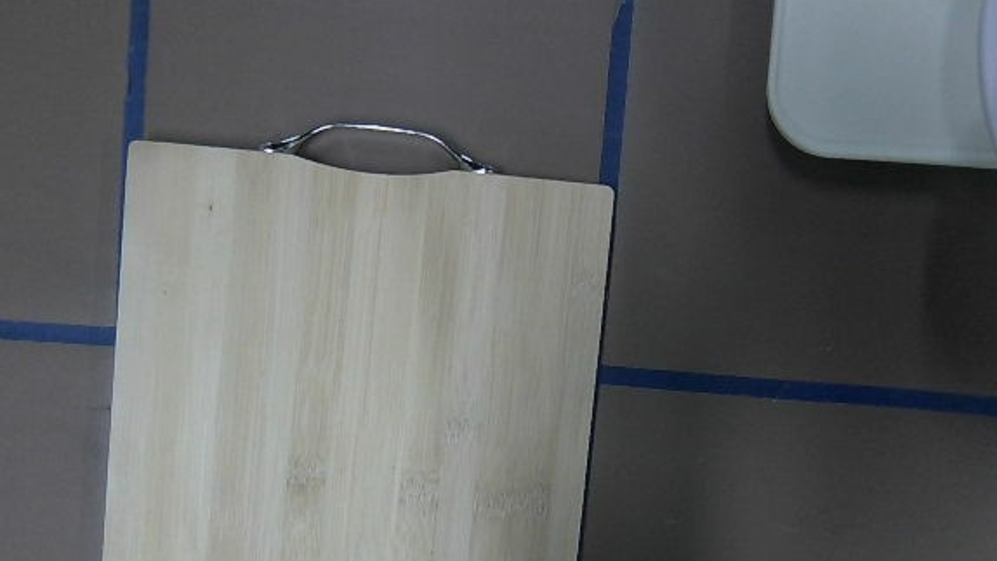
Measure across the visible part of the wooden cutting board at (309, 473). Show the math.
Physical span ≈ 24.1 cm
Edges: (108, 461), (583, 491)
Span in pixels = √((583 − 108)² + (491 − 461)²) = 476 px
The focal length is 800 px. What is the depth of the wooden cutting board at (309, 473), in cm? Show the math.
Distance = focal length × physical span / span in pixels = 800 × 24.1 / 476 = 40.5 cm
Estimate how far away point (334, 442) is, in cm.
40.4
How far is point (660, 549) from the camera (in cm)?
41.7
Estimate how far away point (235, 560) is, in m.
0.409
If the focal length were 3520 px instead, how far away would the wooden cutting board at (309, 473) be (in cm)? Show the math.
Distance = focal length × physical span / span in pixels = 3520 × 24.1 / 476 = 178.2 cm
